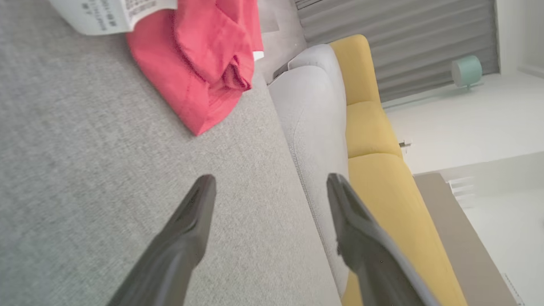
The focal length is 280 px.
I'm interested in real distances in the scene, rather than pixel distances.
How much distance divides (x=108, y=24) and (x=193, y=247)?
109mm

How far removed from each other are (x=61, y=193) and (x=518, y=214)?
2263mm

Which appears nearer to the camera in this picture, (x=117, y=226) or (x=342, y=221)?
(x=342, y=221)

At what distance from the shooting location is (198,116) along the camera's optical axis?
17.9 centimetres

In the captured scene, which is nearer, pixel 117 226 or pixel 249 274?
pixel 117 226

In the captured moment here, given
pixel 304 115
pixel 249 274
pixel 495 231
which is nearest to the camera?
pixel 249 274

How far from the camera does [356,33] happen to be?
3.366 metres

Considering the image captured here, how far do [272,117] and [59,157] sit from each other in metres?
0.282

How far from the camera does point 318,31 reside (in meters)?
3.440

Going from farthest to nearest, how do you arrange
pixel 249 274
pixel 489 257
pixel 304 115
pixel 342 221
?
pixel 489 257 > pixel 304 115 > pixel 249 274 > pixel 342 221

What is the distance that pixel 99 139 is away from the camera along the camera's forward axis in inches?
5.09

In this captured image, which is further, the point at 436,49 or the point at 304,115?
the point at 436,49

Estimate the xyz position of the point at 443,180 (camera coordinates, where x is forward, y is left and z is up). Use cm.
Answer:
(177.3, -109.8, -17.6)

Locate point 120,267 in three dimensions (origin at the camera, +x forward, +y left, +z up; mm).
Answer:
(126, 70, -53)

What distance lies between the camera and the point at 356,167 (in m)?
1.613

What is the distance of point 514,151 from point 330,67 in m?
1.331

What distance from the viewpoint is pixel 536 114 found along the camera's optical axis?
2.136m

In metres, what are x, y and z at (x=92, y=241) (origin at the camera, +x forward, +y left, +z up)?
(0.118, 0.078, -0.038)

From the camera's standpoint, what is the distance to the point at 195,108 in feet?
0.580

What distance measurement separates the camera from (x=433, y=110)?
287.8 centimetres

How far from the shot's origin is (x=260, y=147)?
296 millimetres

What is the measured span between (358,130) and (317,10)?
78.12 inches

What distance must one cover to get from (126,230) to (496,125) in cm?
276.1
